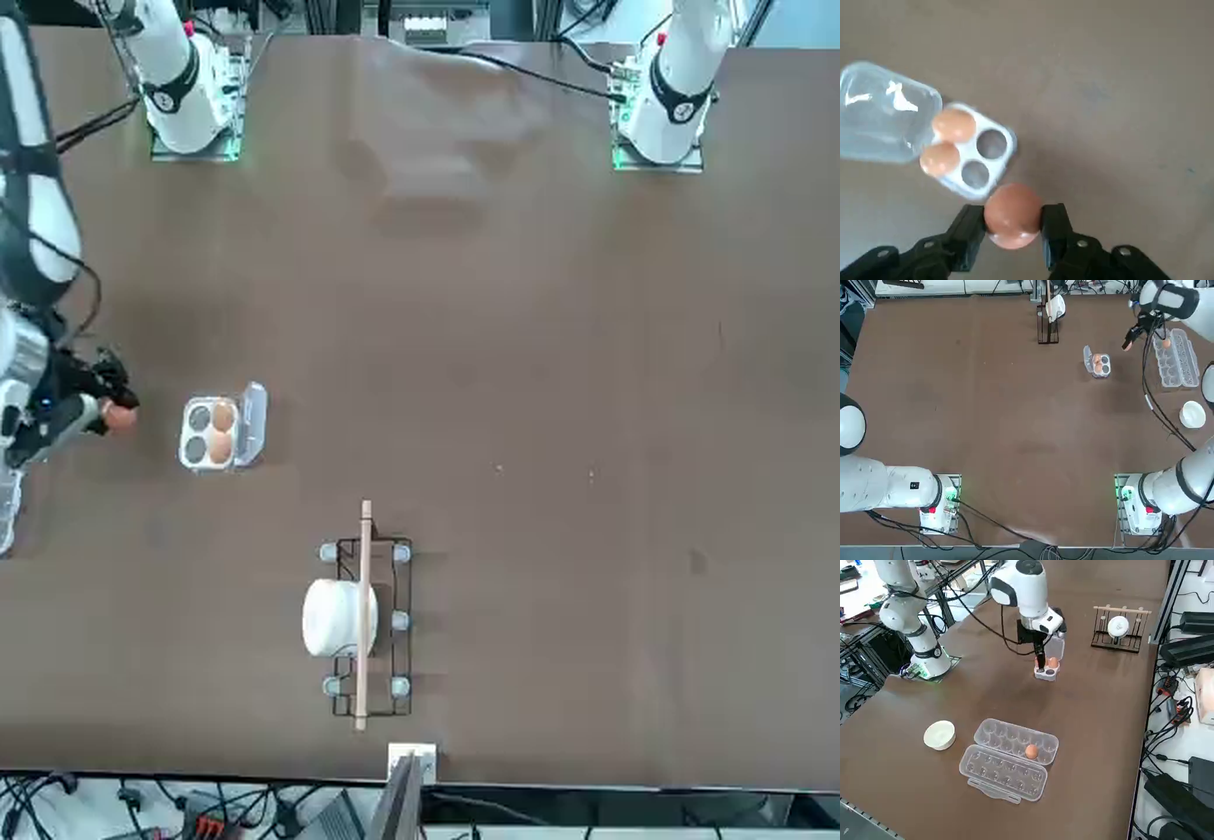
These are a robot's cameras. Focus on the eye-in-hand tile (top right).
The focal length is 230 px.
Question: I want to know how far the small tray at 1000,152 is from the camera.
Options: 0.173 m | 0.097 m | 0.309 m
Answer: 0.309 m

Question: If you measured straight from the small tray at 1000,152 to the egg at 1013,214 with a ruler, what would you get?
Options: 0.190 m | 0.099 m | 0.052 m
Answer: 0.190 m

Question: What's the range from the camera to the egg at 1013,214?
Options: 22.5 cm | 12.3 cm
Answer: 12.3 cm

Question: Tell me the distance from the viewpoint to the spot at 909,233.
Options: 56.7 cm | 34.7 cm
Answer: 34.7 cm

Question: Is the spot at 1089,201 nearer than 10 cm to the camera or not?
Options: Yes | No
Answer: No

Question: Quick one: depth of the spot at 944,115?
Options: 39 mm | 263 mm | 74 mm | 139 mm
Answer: 263 mm

